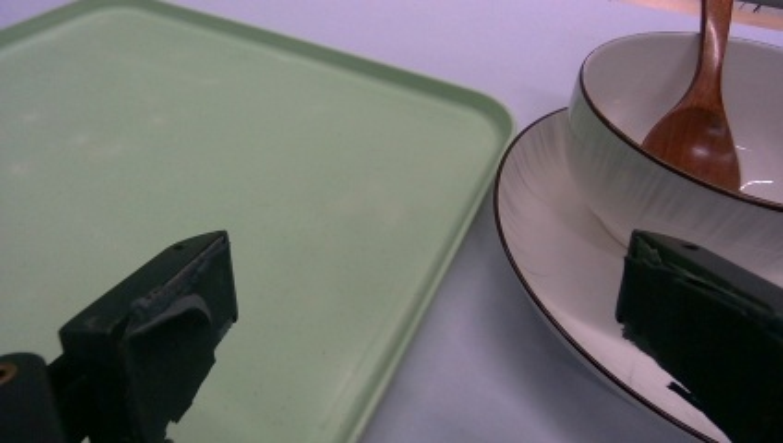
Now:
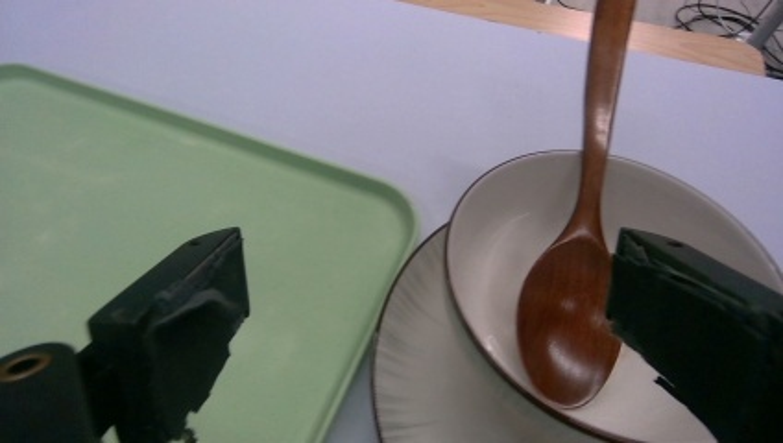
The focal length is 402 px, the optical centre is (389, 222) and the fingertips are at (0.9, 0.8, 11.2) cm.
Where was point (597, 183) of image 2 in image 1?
[717, 58]
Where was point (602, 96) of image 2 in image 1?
out of view
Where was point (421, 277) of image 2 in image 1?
[529, 156]
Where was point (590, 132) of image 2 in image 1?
[710, 15]
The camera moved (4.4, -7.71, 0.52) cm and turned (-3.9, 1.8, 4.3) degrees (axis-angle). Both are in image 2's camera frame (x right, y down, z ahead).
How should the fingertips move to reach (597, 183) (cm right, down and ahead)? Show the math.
Same point in image 1: (717, 58)
Lens distortion: small
Without the rotation = (717, 58) rotated by (3.9, -1.8, -4.3) degrees = (692, 5)
Parallax in y = 5 − 183 = -178 px
Pixels from centre = 5 − 222 = -217 px
Depth = (focal length × move down − pixels from centre × move ahead) ÷ parallax = (402 × (-7.71) − (-217) × 0.52) ÷ (-178) = (-3099.42 − (-112.84)) ÷ (-178) = -2986.58 ÷ (-178) = 16.8 cm
Right of the camera = (x − centre x) × depth ÷ focal length = (597 − 389) × 16.8 ÷ 402 = 8.7 cm
Down from the camera = (y − centre y) × depth ÷ focal length = (183 − 222) × 16.8 ÷ 402 = -1.6 cm
Offset = (right, down, depth) − fingertips = (8.7, -1.6, 16.8) − (0.9, 0.8, 11.2) = (7.8, -2.4, 5.6) cm
Between the fingers? no
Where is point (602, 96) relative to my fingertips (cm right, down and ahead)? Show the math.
Same point in image 1: out of view, so can't triangulate
Estimated depth ≈ 16.9 cm
Right of the camera = (x − centre x) × depth ÷ focal length = (602 − 389) × 16.9 ÷ 402 = 9.0 cm
Down from the camera = (y − centre y) × depth ÷ focal length = (96 − 222) × 16.9 ÷ 402 = -5.3 cm
Offset = (right, down, depth) − fingertips = (9.0, -5.3, 16.9) − (0.9, 0.8, 11.2) = (8.1, -6.1, 5.7) cm
Between the fingers? no
